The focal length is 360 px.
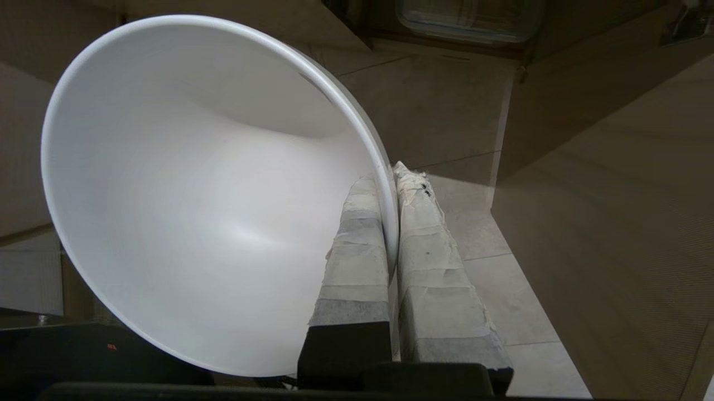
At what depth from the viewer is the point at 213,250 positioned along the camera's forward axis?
0.537 feet

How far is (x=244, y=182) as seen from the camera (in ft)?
0.548

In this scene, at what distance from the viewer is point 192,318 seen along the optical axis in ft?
0.480

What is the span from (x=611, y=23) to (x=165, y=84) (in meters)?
0.566

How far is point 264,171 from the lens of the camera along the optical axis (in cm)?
16.6

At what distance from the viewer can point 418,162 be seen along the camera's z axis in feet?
3.824

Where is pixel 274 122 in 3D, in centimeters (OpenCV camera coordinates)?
(-3.5, -3.4, 15.3)

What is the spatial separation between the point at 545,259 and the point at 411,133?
649 millimetres

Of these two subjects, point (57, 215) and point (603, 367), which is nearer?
point (57, 215)

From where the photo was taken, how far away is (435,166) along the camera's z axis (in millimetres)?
1158

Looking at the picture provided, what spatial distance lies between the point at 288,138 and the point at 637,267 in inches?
14.86

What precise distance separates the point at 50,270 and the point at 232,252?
1400 millimetres

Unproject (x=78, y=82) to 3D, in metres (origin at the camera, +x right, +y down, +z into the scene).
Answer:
(-0.078, -0.034, 0.101)

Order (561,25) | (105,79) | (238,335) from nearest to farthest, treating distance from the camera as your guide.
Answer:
1. (105,79)
2. (238,335)
3. (561,25)

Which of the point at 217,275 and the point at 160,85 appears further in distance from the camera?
the point at 217,275

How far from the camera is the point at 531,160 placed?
752 millimetres

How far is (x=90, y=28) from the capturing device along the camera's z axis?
117.5cm

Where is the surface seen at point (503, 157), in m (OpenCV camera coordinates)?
(0.418, -0.128, 1.020)

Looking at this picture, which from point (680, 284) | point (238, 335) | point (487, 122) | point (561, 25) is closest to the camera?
point (238, 335)

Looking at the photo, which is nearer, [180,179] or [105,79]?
[105,79]

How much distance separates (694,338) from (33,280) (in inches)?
60.78

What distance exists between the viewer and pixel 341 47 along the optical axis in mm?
1096

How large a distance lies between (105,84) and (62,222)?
0.049 m
